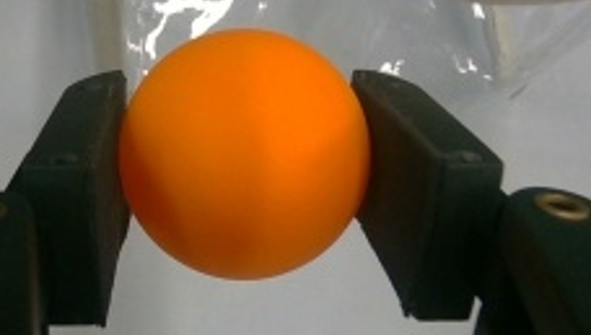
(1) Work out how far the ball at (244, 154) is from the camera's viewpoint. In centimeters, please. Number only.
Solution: 8.6
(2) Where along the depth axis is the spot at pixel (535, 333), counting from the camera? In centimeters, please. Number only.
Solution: 7.2
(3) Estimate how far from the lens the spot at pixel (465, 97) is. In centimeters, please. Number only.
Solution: 34.2
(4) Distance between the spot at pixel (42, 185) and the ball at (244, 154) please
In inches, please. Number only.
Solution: 1.2
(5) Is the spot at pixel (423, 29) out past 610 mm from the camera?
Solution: no
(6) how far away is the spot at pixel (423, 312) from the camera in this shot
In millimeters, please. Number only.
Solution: 90
